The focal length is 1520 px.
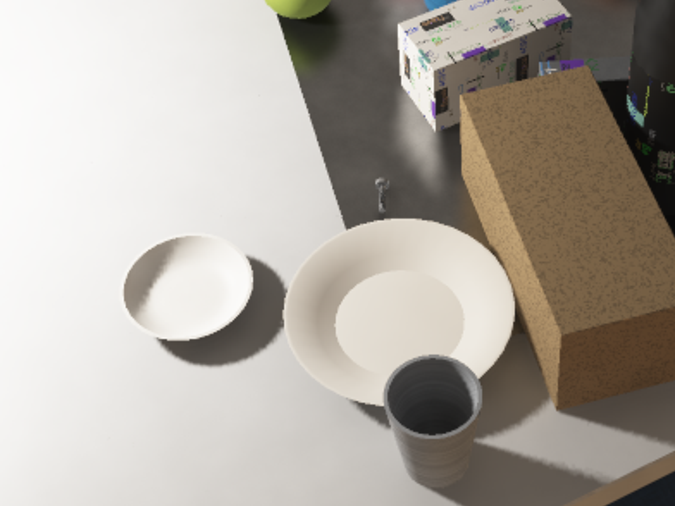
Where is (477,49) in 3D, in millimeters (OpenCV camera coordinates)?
(116, -169, 1254)

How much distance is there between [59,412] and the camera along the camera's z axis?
1155mm

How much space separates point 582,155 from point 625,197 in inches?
2.00

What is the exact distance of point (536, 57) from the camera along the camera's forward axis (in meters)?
1.287

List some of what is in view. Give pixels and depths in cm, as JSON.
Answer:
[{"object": "box", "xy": [481, 45], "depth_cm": 125.6}, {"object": "plate", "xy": [396, 305], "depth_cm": 118.5}]

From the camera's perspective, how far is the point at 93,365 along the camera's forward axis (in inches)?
46.40

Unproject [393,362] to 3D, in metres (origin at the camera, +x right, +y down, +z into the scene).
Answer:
(0.043, 0.083, 1.153)

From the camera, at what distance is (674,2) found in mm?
1066

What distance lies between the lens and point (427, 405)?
1091 millimetres

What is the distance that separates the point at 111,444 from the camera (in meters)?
1.133

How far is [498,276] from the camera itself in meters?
1.174

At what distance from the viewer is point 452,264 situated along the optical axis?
1.197 metres
